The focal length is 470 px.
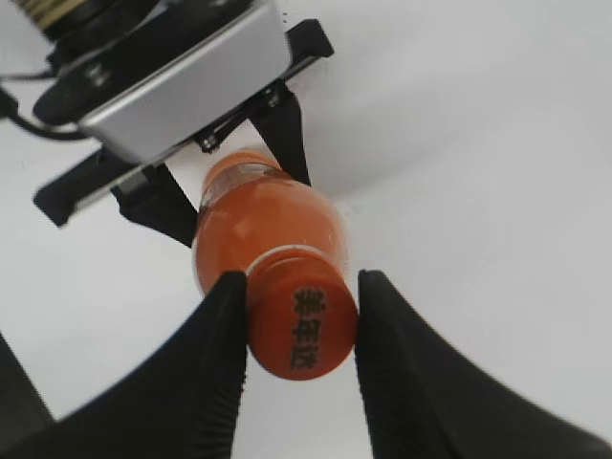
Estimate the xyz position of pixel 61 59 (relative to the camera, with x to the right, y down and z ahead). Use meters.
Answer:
(-0.089, -0.055, 0.170)

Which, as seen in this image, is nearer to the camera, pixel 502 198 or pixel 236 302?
pixel 236 302

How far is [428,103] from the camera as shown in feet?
1.20

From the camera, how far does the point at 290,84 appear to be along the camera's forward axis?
1.131ft

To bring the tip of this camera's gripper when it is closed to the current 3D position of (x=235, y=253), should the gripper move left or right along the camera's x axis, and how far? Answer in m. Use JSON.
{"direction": "left", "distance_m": 0.020}

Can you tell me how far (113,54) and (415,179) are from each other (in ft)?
0.91

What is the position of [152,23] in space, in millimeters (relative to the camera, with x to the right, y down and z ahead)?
(-45, -55, 138)

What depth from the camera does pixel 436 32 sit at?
0.36 m

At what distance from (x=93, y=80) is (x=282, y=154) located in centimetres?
11.2

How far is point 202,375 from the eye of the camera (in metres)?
0.07

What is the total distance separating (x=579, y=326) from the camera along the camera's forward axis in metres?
0.42

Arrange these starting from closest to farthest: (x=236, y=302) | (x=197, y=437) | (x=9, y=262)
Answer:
1. (x=197, y=437)
2. (x=236, y=302)
3. (x=9, y=262)

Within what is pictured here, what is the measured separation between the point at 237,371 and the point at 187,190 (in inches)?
10.05

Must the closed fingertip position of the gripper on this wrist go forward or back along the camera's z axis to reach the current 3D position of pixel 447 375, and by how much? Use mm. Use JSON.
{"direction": "back", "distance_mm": 46}

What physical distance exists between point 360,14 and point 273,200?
0.24 metres

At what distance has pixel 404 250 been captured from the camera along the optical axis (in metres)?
0.38

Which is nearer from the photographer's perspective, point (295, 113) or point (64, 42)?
point (64, 42)

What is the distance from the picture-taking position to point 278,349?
11.0 centimetres

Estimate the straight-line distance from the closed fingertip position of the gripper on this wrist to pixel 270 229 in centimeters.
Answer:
3.0

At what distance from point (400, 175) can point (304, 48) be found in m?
0.17

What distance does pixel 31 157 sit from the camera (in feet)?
1.05

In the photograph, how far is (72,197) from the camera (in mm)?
218

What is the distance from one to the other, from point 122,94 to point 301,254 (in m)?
0.07

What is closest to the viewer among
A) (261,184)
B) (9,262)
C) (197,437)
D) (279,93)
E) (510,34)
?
(197,437)

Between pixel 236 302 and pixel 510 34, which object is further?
pixel 510 34

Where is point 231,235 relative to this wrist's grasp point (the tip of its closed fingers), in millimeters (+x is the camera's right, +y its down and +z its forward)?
(-23, -18, 24)

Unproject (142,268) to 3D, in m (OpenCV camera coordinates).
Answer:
(-0.121, 0.041, 0.344)
